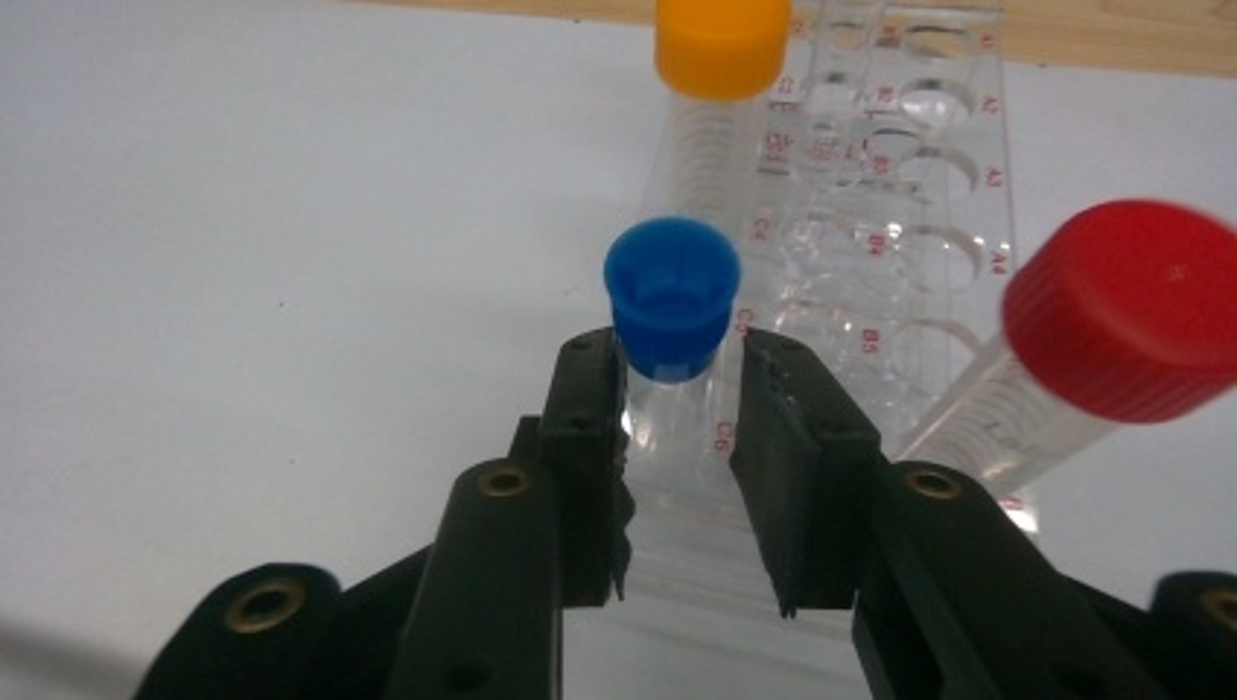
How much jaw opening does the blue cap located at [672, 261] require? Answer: Approximately 1.4 centimetres.
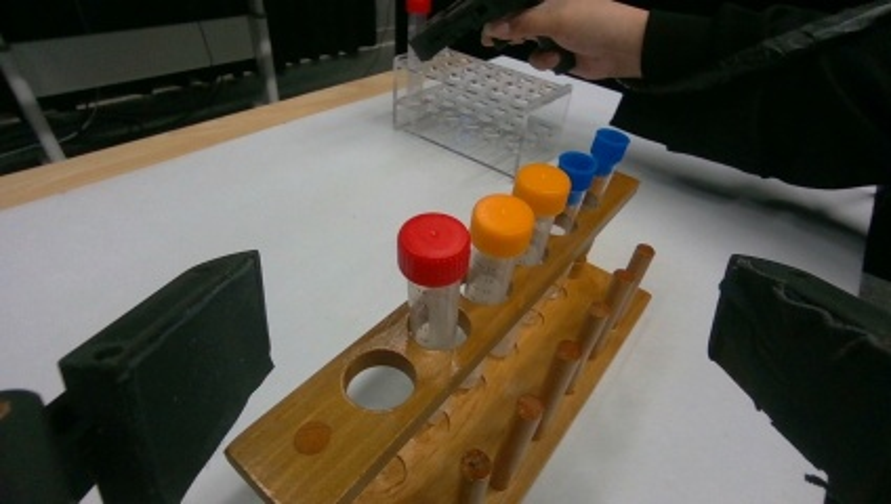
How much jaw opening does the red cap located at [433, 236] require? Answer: Approximately 1.9 centimetres.
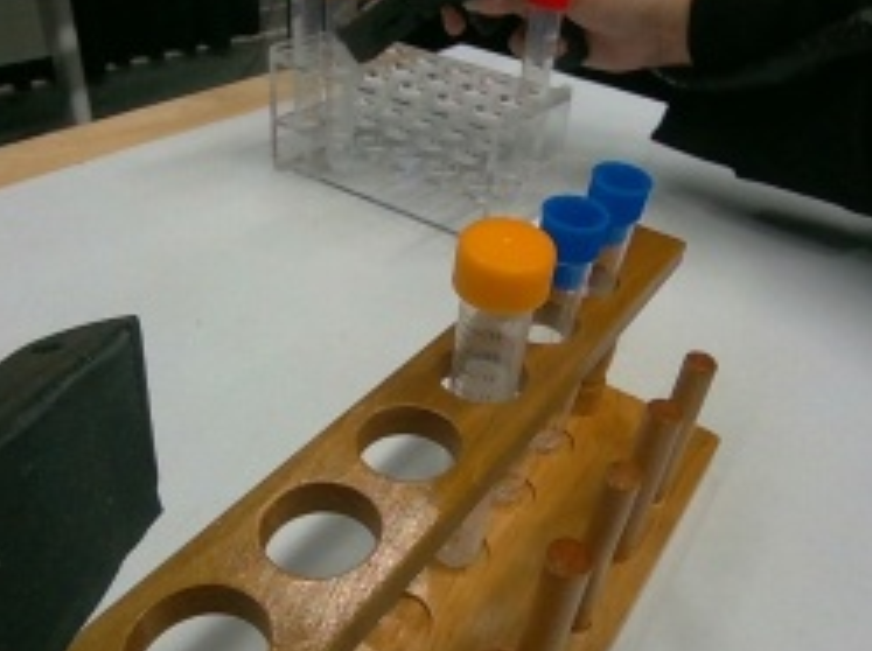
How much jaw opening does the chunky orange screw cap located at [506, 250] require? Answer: Approximately 1.9 centimetres.
